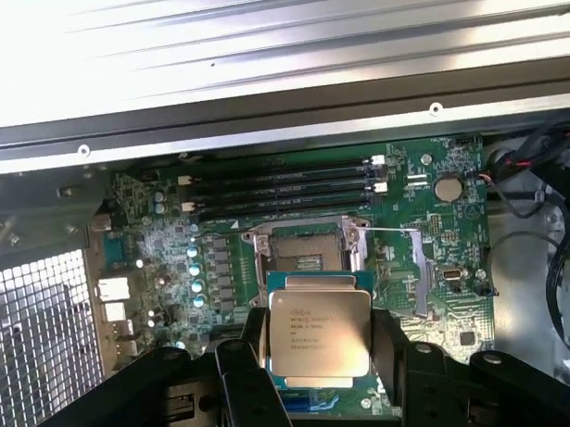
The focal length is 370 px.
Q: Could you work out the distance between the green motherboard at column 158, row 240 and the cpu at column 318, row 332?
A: 203 mm
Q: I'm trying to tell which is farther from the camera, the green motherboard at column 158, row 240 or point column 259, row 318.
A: the green motherboard at column 158, row 240
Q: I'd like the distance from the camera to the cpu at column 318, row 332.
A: 138 mm
